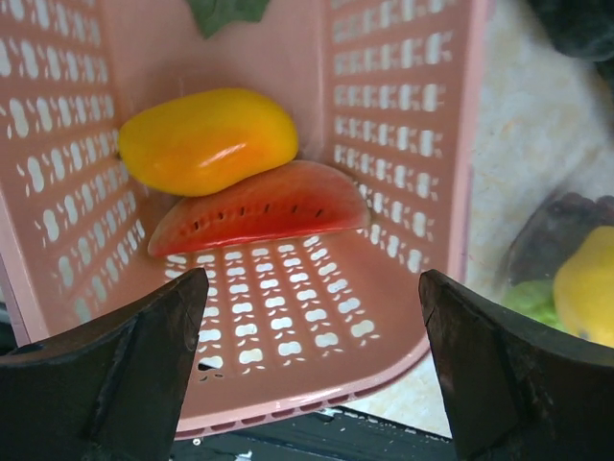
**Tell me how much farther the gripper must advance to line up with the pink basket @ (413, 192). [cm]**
Roughly 7.2 cm

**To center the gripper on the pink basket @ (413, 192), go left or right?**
Right

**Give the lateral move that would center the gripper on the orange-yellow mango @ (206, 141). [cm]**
7.2 cm to the left

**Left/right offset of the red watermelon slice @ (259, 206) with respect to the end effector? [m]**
0.038 m to the left

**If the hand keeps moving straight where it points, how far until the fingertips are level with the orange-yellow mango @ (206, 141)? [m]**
Roughly 0.123 m

